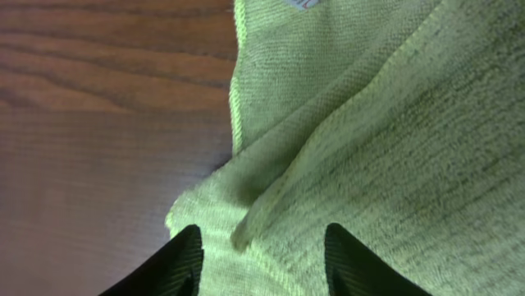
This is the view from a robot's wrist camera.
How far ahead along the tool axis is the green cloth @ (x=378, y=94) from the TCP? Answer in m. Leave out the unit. 0.040
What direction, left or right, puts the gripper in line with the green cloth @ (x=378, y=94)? right
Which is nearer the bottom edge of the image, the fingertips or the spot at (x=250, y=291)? the spot at (x=250, y=291)
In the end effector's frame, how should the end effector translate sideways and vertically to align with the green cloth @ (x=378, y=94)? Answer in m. right by 0.050, up by 0.045
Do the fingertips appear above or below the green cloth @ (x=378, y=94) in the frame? below
